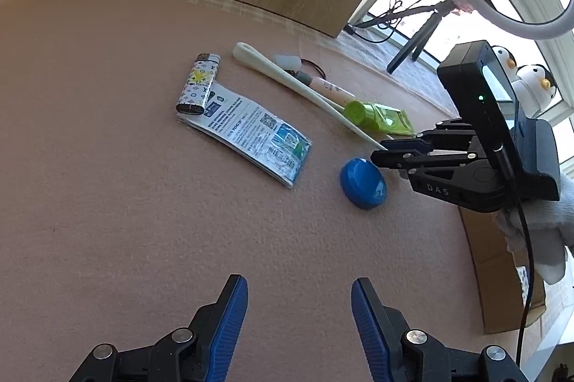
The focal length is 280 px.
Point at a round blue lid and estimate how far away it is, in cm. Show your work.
Pixel: (362, 180)
Edge pixels: (348, 161), (377, 205)
Apparent size = √((377 - 348)² + (205 - 161)²) = 53 px
Physical size ≈ 4.8 cm
Distance = focal length × physical size / apparent size = 280 × 4.8 / 53 = 25.4 cm
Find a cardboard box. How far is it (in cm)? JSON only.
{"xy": [498, 270], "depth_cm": 28.7}
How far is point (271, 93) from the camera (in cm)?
25.9
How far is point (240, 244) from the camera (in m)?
0.18
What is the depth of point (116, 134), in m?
0.17
